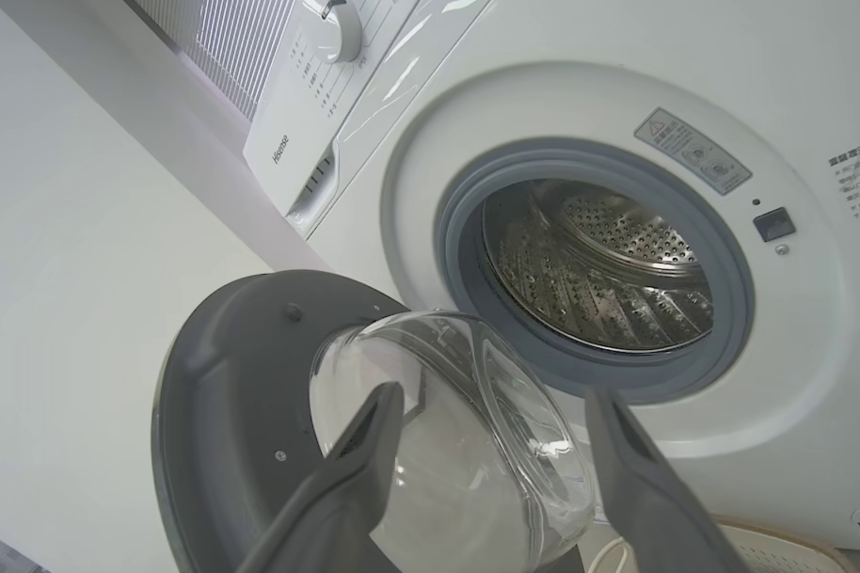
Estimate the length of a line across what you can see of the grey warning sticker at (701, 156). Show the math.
Physical span ≈ 8.0 cm
Edges: (645, 119), (741, 183)
Span in the image = sqrt((741 - 645)^2 + (183 - 119)^2) = 115 px
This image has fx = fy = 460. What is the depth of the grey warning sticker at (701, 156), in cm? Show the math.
Distance = focal length * physical span / span in the image = 460 * 8.0 / 115 = 32.0 cm
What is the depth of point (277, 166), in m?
0.542
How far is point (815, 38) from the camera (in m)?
0.233
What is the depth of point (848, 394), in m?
0.376
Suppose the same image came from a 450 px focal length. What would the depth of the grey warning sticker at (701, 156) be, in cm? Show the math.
Distance = focal length * physical span / span in the image = 450 * 8.0 / 115 = 31.3 cm
